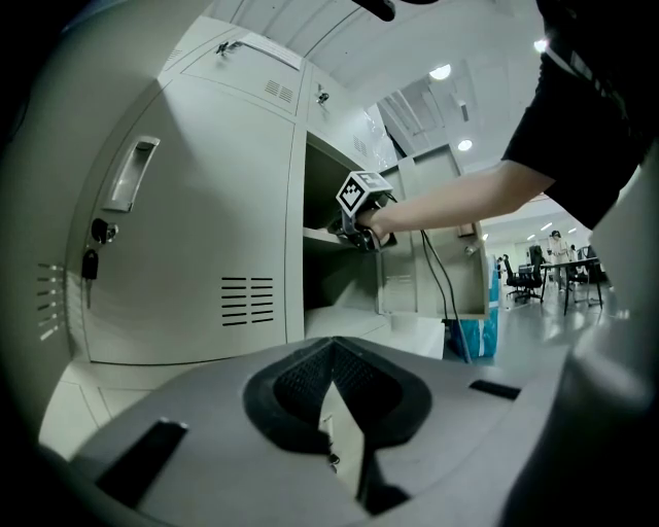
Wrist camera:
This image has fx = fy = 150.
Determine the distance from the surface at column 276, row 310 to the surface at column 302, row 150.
Around 29.4 centimeters, point to point.

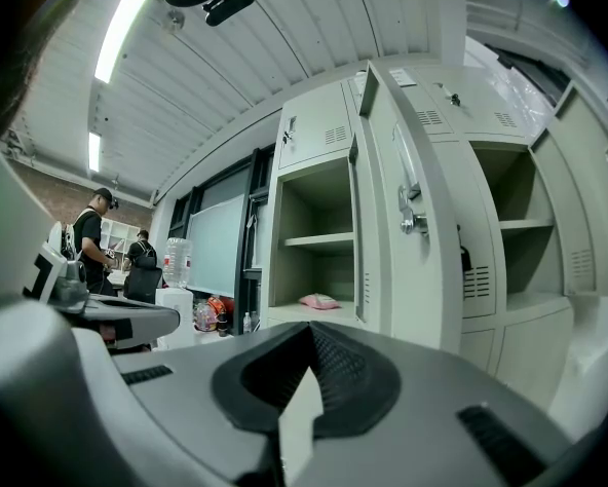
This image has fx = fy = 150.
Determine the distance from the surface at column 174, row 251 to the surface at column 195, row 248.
Around 117.1 centimeters, point to point.

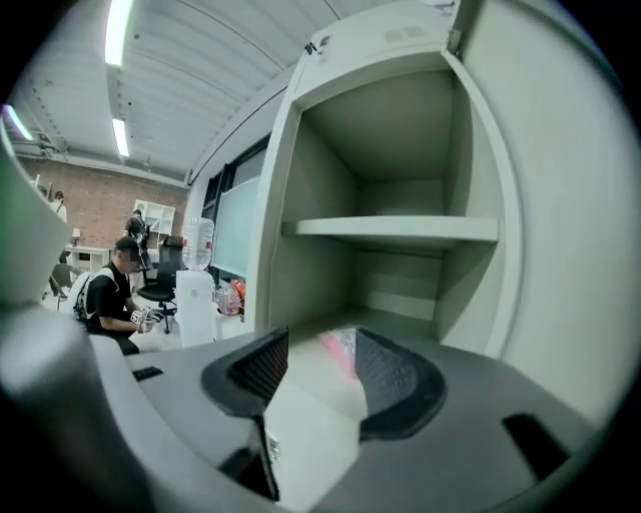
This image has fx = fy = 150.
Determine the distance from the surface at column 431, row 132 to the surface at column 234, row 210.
Around 226.3 centimeters, point to point.

